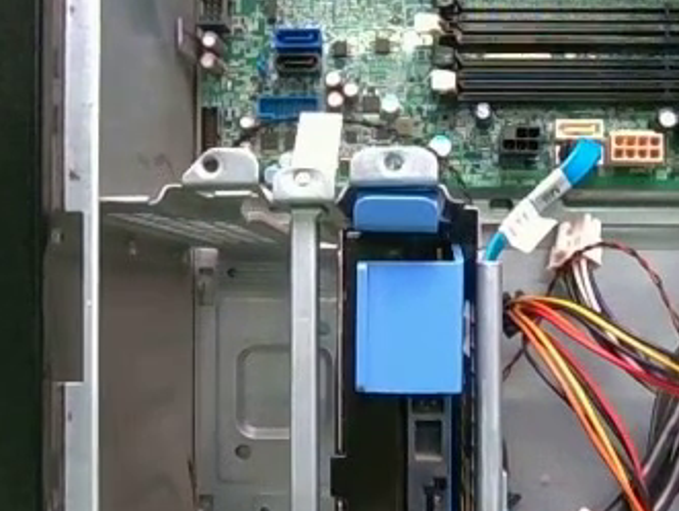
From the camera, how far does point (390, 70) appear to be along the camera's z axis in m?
0.30

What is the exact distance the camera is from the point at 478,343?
16.8 cm

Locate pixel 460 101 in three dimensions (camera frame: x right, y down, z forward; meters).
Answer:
(0.045, -0.057, 0.299)

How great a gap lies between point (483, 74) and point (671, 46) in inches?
2.74

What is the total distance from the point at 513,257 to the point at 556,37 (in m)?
0.08

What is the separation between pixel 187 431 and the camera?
0.993 feet

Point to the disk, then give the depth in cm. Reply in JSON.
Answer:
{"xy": [407, 321], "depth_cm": 16.0}

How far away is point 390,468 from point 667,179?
186 mm

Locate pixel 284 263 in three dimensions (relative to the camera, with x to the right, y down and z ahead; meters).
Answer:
(-0.021, 0.003, 0.318)

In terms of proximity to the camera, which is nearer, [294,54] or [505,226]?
[505,226]

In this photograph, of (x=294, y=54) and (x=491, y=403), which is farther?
(x=294, y=54)

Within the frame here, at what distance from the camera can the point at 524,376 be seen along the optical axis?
0.31 meters

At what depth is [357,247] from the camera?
0.16 m

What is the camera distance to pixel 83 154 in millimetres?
158

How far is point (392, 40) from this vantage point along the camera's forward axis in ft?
1.00

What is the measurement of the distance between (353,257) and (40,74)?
2.64 inches

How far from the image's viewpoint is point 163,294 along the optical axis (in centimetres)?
27.8

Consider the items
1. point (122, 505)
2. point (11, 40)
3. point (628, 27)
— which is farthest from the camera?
point (628, 27)
